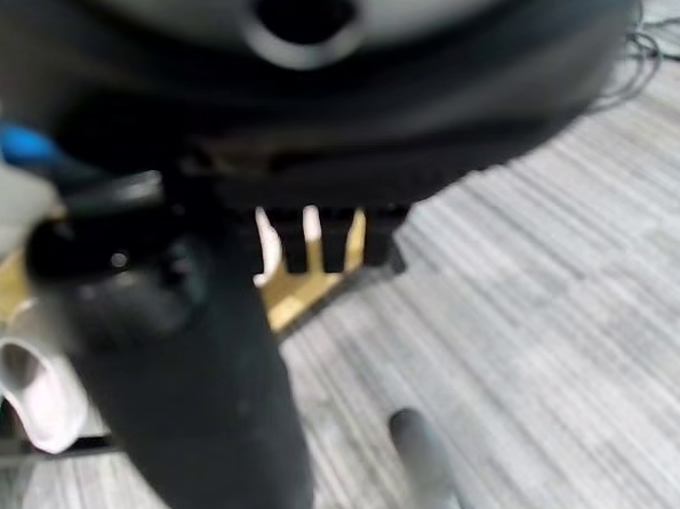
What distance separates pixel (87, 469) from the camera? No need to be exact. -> Somewhere near 63 cm.
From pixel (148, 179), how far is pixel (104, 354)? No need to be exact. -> ~3 cm
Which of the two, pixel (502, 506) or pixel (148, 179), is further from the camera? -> Pixel (502, 506) lies farther out.
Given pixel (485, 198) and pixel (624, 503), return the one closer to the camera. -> Pretty sure it's pixel (624, 503).
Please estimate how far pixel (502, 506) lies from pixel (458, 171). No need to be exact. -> roughly 56 cm
